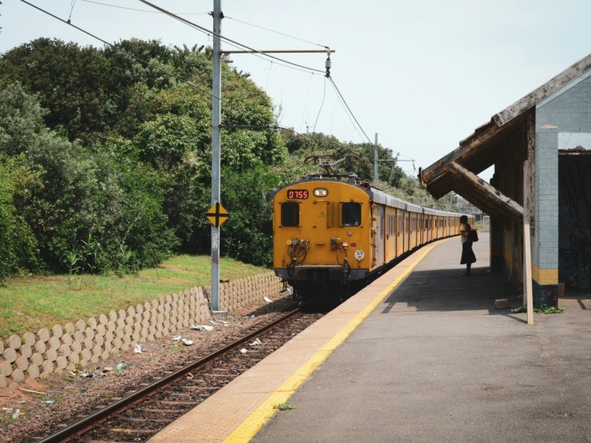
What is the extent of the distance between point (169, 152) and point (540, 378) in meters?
25.8

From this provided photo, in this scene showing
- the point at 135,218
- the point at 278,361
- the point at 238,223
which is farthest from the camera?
the point at 238,223

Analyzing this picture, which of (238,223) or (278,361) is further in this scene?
(238,223)

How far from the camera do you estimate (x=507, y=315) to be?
12.6 meters

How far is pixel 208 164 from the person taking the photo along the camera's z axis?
3166cm

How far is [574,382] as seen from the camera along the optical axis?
293 inches

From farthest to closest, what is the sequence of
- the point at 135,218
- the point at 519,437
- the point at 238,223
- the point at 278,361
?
the point at 238,223, the point at 135,218, the point at 278,361, the point at 519,437

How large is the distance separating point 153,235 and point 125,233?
48.3 inches

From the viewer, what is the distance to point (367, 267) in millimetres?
18109

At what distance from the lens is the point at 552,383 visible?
7.45 metres

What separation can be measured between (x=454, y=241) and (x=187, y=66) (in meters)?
20.0

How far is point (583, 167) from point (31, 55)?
34.0 meters

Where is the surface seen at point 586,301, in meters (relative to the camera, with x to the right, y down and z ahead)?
(5.27, 1.45, 13.27)

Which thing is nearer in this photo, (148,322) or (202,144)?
(148,322)

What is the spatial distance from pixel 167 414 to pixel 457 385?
374 centimetres

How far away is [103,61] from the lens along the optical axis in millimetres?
43845

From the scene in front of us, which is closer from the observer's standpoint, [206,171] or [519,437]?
[519,437]

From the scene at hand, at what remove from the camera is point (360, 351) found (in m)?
9.81

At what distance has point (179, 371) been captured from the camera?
11376mm

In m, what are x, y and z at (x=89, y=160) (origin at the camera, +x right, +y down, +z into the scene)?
(-6.68, -1.99, 23.60)

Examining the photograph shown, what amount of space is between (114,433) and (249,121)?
27843 mm

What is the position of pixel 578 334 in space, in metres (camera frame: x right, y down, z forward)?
(3.96, 1.58, 10.24)

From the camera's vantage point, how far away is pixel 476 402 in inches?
271
